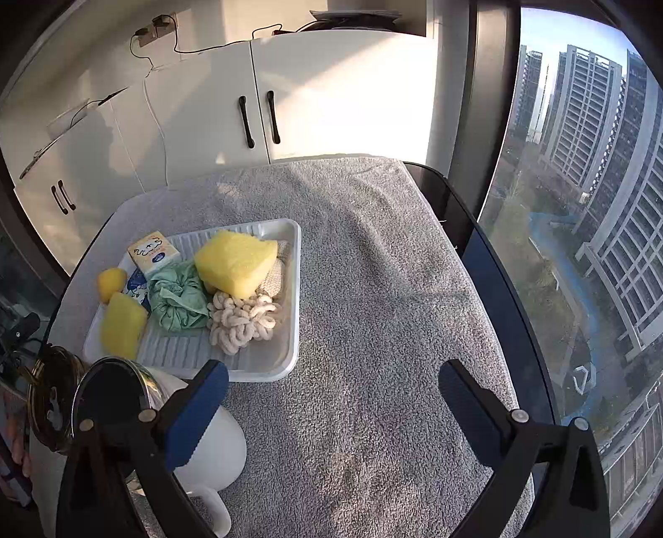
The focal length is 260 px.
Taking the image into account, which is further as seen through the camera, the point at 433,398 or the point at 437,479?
the point at 433,398

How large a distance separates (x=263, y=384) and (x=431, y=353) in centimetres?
15.4

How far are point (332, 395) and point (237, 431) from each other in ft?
0.278

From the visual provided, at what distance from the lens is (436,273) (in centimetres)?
27.5

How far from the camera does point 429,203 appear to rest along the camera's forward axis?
1.302 ft

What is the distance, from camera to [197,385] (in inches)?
3.21

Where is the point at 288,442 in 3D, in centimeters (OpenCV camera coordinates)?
(-3.5, 13.6, 16.8)

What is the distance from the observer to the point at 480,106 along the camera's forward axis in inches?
15.79

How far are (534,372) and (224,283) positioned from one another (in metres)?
0.324

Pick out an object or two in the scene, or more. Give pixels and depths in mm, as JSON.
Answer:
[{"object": "largest", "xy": [235, 262], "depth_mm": 222}, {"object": "gray towel", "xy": [374, 333], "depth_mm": 232}, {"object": "cream knitted cloth", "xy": [279, 273], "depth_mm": 253}]

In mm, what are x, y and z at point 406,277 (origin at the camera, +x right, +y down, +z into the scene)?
(82, 9, 275)

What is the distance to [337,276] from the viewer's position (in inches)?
11.01

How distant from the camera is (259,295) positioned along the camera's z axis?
0.228m

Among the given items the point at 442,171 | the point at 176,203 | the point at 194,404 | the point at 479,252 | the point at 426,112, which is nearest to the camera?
the point at 194,404

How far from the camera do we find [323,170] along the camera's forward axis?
0.457 m

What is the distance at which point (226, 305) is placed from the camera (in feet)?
0.710

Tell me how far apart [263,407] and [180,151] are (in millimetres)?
604

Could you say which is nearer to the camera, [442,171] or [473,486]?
[473,486]
